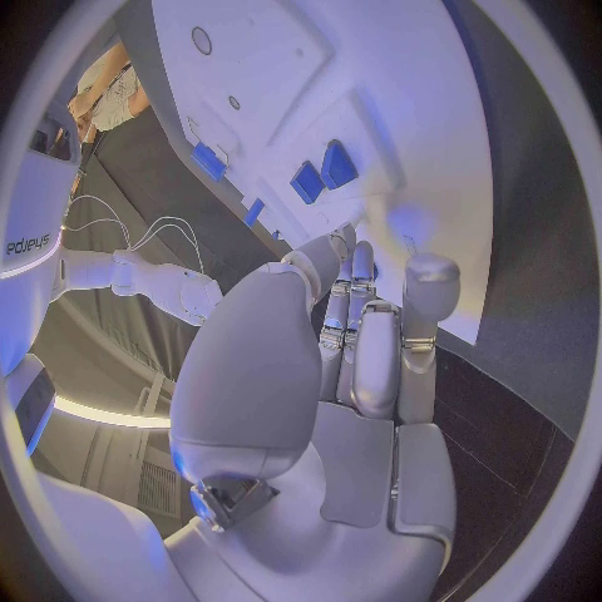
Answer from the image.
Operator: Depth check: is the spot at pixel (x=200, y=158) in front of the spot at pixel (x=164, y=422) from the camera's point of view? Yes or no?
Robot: yes
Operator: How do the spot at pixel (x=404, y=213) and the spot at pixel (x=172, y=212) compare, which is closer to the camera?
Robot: spot at pixel (x=404, y=213)
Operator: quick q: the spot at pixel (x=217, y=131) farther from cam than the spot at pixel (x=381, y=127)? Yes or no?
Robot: yes
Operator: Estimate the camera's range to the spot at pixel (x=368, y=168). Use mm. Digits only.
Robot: 83
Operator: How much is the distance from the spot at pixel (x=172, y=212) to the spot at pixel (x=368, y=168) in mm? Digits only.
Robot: 1199
